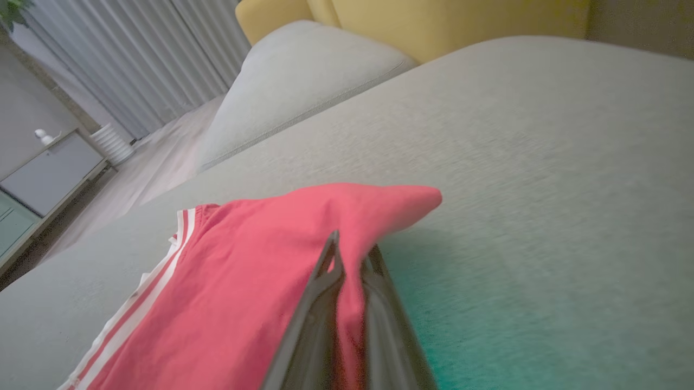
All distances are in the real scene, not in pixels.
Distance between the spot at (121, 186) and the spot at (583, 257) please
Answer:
2.771m
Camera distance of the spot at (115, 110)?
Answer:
Around 3.175m.
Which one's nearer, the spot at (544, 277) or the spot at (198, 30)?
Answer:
That's the spot at (544, 277).
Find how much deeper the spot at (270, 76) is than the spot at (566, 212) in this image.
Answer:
Just about 0.619m.
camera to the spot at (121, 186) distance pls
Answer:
Roughly 2.096m.
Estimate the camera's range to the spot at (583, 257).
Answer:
The spot at (583, 257) sits about 0.123m away.
